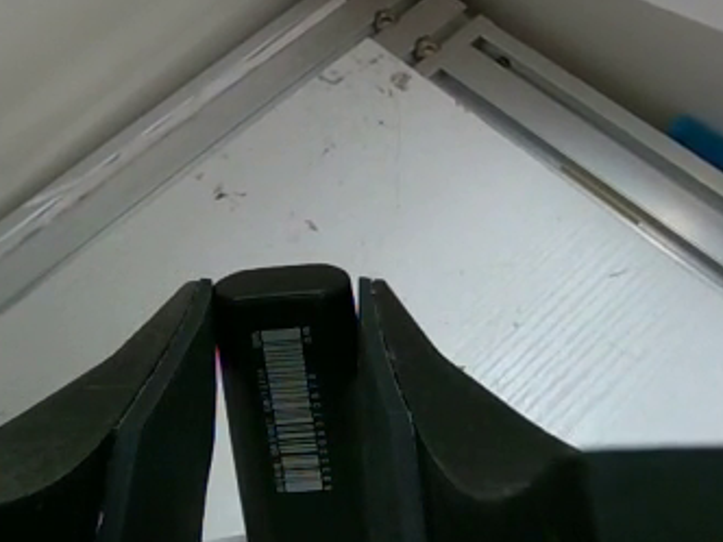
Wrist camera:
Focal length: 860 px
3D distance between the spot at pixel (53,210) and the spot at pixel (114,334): 7.7 centimeters
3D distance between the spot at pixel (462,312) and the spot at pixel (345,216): 6.7 centimeters
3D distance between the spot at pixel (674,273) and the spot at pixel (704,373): 4.3 centimeters
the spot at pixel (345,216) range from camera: 37.7 centimeters
